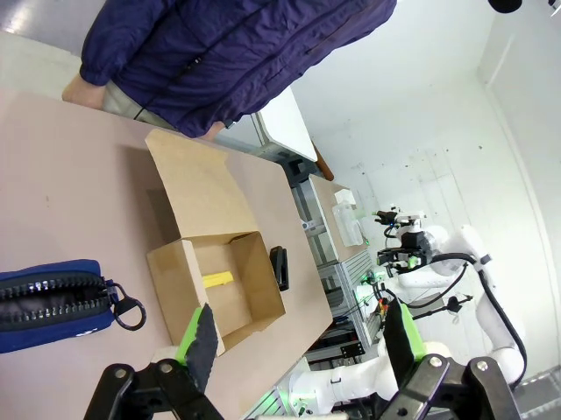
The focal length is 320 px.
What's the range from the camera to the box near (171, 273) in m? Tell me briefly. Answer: 0.45 m, roughly.
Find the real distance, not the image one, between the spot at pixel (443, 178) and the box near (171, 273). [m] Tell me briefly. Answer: About 3.20 m apart.
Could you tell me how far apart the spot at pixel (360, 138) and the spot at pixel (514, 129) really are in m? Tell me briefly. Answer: Straight line: 1.72 m.
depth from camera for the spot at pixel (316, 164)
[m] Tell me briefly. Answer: About 3.27 m.
